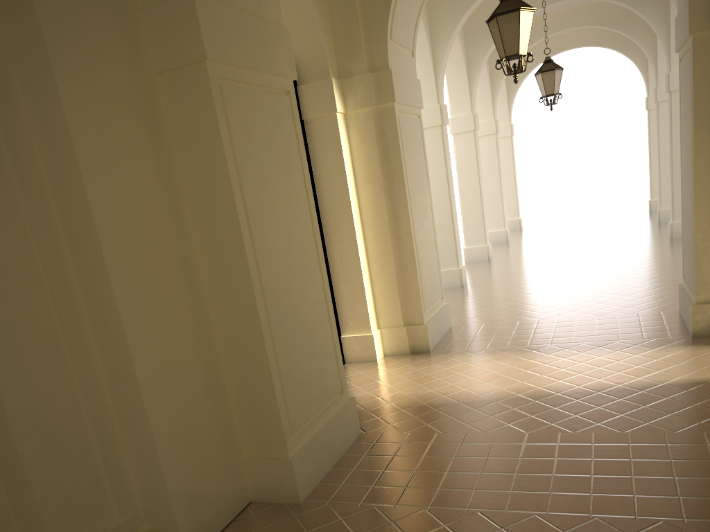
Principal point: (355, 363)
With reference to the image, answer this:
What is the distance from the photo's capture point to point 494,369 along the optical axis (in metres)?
7.91

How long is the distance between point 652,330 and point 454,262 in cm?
615

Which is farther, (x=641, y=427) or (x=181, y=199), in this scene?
(x=641, y=427)

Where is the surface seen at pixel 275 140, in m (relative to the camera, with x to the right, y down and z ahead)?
(-0.69, -1.92, 5.25)

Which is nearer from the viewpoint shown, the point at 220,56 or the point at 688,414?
the point at 220,56

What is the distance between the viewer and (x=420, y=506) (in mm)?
4892

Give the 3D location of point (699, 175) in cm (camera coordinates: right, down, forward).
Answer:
(415, -226, 733)

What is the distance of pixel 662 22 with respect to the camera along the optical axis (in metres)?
14.3

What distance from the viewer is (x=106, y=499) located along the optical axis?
4.35 metres

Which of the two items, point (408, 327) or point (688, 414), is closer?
point (688, 414)

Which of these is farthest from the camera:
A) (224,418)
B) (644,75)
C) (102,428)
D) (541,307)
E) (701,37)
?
(644,75)

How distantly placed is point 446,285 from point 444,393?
23.8 ft

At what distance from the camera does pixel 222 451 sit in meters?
5.10

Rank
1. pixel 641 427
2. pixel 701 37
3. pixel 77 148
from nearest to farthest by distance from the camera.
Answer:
pixel 77 148 < pixel 641 427 < pixel 701 37

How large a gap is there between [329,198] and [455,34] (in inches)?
257

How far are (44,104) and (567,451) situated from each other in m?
4.79

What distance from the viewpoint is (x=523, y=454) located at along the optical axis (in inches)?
215

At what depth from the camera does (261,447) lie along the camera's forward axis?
5.29 metres

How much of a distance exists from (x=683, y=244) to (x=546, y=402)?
3.94 metres

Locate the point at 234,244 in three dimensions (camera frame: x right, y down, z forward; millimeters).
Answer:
(-948, -930, 4759)

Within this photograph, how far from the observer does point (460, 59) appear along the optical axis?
1578 cm

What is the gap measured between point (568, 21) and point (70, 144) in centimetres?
1883

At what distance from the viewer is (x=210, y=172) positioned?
15.2 ft
